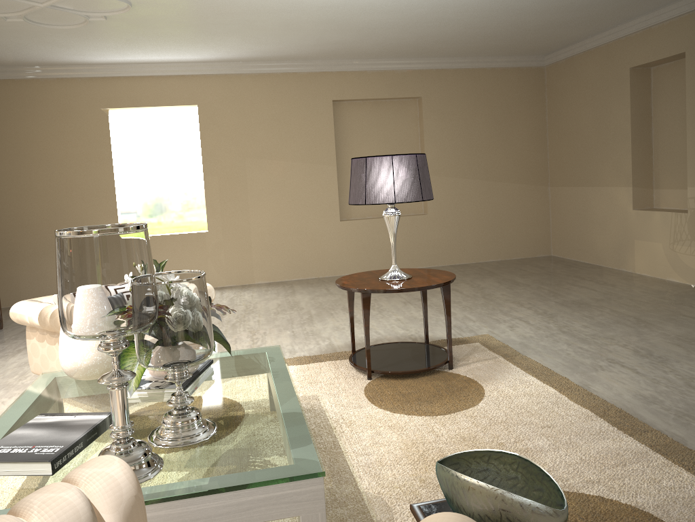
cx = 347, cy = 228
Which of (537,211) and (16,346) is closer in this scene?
(16,346)

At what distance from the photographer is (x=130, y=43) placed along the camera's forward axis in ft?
17.2

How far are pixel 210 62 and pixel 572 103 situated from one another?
393 cm

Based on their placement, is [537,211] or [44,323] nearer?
[44,323]

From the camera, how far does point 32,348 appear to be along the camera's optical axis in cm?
313

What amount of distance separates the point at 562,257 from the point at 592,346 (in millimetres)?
3637

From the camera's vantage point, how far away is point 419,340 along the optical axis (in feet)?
12.9

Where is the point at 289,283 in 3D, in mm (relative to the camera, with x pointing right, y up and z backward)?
(-624, -584, -6467)

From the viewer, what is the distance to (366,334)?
124 inches

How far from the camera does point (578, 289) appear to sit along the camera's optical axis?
5.18 meters

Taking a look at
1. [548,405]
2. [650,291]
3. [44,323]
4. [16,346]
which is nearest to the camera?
[548,405]

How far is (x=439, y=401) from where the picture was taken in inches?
111

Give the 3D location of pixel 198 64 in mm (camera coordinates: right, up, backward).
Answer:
(-1551, 1710, -6256)

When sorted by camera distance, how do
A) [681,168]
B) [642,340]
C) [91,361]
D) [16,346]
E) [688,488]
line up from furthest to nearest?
[681,168]
[16,346]
[642,340]
[91,361]
[688,488]

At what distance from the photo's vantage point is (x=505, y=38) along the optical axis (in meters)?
5.98

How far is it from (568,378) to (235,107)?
4548 mm

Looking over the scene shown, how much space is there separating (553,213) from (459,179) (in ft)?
4.03

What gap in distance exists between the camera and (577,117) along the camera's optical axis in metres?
6.53

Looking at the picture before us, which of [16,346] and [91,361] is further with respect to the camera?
[16,346]

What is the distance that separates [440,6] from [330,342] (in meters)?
2.71

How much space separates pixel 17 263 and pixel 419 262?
425cm

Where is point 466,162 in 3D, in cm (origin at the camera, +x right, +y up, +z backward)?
(138, 77, -696)

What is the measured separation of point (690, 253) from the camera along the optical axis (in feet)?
16.7
